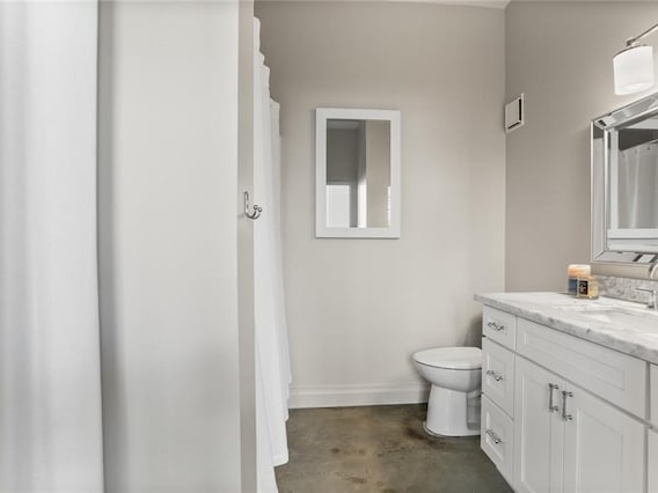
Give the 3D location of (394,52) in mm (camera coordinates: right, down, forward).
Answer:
(443, -1306, 2649)

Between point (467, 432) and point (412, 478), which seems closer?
point (412, 478)

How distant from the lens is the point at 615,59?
61.7 inches

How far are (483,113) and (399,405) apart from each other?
2.07m

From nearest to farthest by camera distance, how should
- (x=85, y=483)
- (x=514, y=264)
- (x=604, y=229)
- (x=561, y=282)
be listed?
1. (x=85, y=483)
2. (x=604, y=229)
3. (x=561, y=282)
4. (x=514, y=264)

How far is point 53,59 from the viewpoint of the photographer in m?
0.49

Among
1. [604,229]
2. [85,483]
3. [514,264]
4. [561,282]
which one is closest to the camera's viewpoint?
[85,483]

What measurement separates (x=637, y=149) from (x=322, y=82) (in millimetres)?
1809

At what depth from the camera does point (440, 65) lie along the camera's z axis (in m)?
2.67

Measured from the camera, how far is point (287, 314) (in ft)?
8.63

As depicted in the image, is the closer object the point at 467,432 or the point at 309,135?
the point at 467,432

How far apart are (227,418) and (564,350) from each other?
1.10 meters

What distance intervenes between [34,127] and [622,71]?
1923mm

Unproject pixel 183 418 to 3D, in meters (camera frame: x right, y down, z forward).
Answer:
(-0.21, 0.25, 0.59)

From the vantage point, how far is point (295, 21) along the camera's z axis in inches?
103

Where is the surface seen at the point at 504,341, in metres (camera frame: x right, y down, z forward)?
(0.75, 0.40, 1.65)

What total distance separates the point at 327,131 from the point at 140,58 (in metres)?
2.13

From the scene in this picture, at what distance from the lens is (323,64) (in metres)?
2.62

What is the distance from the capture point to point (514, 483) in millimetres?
1521

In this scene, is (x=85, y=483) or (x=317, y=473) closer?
(x=85, y=483)

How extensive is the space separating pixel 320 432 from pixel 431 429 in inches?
24.9

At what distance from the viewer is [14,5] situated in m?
0.48

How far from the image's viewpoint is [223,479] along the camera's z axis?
60 centimetres
